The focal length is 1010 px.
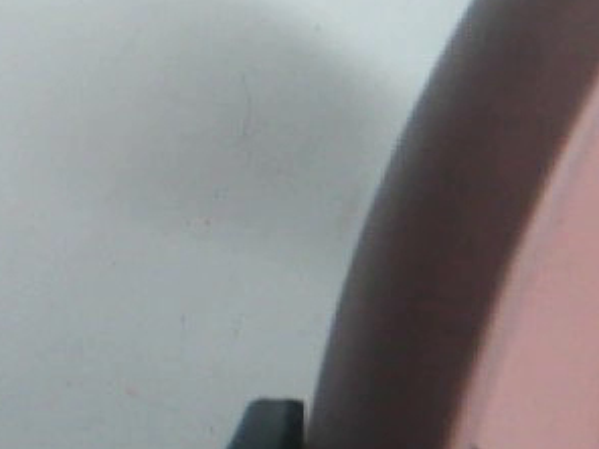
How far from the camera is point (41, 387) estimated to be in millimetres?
313

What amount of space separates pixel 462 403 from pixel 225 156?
0.866 ft

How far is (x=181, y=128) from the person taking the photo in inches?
12.60

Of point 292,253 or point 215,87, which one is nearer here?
point 215,87

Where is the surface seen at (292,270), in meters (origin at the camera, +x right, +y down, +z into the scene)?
(-0.003, 0.017, 0.367)

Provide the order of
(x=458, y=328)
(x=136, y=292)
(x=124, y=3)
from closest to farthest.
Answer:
(x=458, y=328) < (x=124, y=3) < (x=136, y=292)

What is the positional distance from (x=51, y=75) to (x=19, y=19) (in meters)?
0.02

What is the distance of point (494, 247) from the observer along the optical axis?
74 millimetres

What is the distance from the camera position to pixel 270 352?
371 mm

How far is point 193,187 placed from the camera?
329 mm

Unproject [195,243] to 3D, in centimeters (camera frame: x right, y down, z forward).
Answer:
(-3.4, 0.6, 33.6)

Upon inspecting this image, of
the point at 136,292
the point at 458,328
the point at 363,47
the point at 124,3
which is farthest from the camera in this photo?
the point at 363,47

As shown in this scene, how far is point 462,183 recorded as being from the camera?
78mm

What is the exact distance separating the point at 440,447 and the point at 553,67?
0.100 ft

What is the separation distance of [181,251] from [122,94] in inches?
2.27

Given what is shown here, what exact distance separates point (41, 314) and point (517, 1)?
9.69 inches

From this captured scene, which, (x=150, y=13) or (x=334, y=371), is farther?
(x=150, y=13)

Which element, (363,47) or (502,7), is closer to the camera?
(502,7)

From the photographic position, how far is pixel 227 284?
1.146 feet

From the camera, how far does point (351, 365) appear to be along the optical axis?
0.279ft

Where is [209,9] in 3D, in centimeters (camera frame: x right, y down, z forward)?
(-2.8, -6.7, 31.6)

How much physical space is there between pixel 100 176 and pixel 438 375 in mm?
242

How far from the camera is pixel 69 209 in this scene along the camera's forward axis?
11.93 inches
